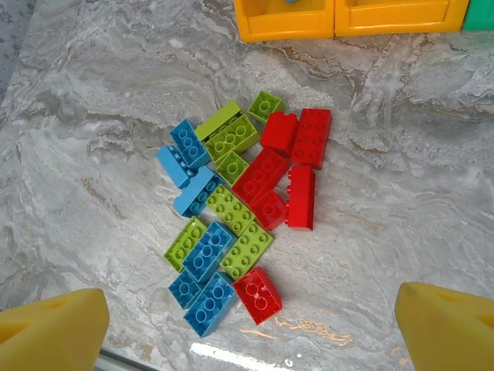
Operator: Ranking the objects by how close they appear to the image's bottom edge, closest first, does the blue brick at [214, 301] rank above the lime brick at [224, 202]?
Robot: Yes.
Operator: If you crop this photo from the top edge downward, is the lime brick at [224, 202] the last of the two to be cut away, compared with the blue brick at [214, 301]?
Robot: No.
